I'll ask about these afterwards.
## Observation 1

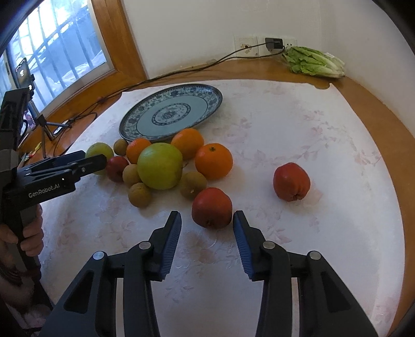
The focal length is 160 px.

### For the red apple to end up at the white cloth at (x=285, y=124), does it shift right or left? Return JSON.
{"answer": "right"}

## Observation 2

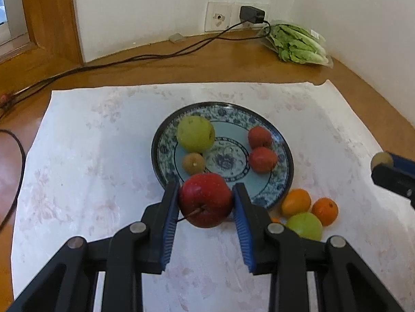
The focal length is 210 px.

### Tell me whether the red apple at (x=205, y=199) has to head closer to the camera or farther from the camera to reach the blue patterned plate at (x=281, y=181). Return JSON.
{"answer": "farther"}

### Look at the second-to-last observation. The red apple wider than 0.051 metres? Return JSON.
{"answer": false}

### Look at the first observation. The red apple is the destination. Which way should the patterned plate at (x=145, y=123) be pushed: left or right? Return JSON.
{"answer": "right"}

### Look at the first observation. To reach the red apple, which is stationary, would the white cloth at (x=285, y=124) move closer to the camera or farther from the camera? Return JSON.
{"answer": "closer"}

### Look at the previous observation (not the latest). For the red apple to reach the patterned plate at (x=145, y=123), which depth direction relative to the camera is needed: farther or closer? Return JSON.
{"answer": "farther"}

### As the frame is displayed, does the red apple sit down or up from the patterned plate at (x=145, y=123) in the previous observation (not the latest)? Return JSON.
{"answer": "down"}

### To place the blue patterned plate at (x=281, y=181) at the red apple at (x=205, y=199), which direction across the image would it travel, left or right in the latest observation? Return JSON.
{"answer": "left"}

